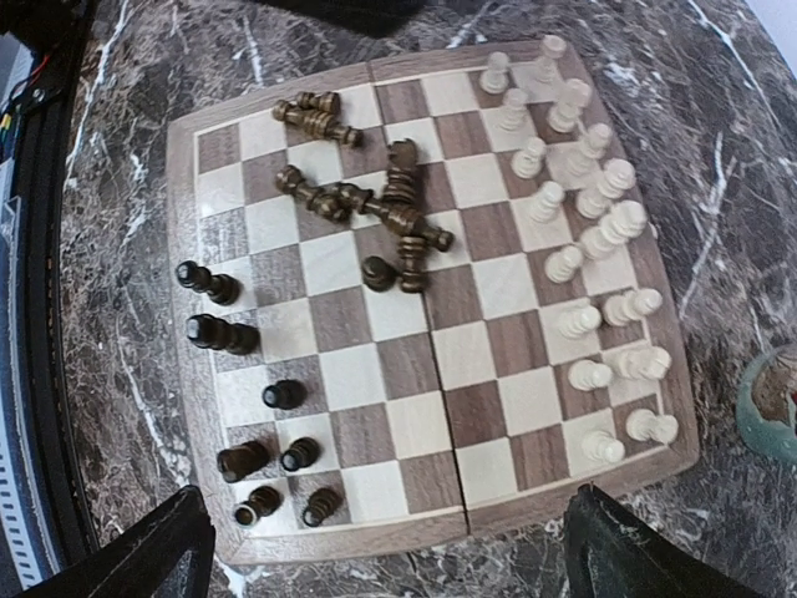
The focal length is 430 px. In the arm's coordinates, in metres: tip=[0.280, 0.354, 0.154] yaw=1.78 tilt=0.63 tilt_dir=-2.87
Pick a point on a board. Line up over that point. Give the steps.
Board: at (450, 422)
Where the gripper would land: (400, 445)
Error right in the image ≈ 0.025 m
Error up in the image ≈ 0.011 m
Image right, in the arm's axes = (cos(yaw), sin(yaw)) = (cos(1.78), sin(1.78)) = (-0.208, 0.978)
Image up, in the arm's axes = (-sin(yaw), cos(yaw)) = (-0.978, -0.208)
Move = error right · image right + error up · image up = 0.025 · (-0.208, 0.978) + 0.011 · (-0.978, -0.208) = (-0.016, 0.022) m
Target = tip + move = (0.280, 0.354) + (-0.016, 0.022) = (0.264, 0.376) m
Length of the move = √((-0.016)² + 0.022²) = 0.027 m
Lined up already (within 0.02 m)? 0.027 ≥ 0.02, so no
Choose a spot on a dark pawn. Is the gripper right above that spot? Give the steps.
Dark pawn: at (222, 289)
Where the gripper would land: (400, 445)
Error right in the image ≈ -0.092 m
Error up in the image ≈ 0.079 m
Image right, in the arm's axes = (cos(yaw), sin(yaw)) = (cos(1.78), sin(1.78)) = (-0.208, 0.978)
Image up, in the arm's axes = (-sin(yaw), cos(yaw)) = (-0.978, -0.208)
Move = error right · image right + error up · image up = -0.092 · (-0.208, 0.978) + 0.079 · (-0.978, -0.208) = (-0.058, -0.106) m
Target = tip + move = (0.280, 0.354) + (-0.058, -0.106) = (0.222, 0.248) m
Length of the move = √((-0.058)² + (-0.106)²) = 0.121 m
Lined up (within 0.02 m)? 0.121 ≥ 0.02, so no
